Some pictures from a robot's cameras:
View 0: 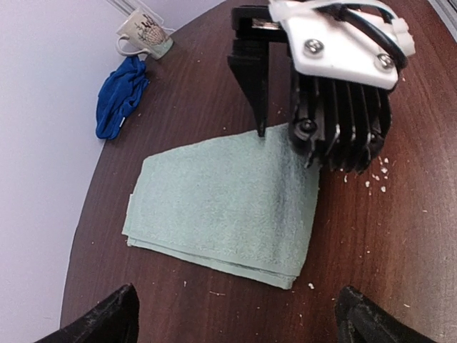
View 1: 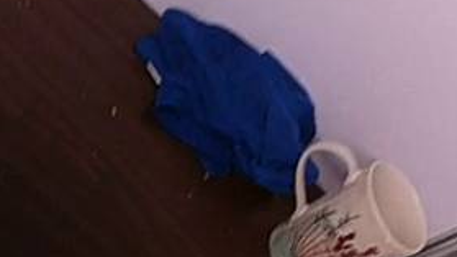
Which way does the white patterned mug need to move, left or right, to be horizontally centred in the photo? left
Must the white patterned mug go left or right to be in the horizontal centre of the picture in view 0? right
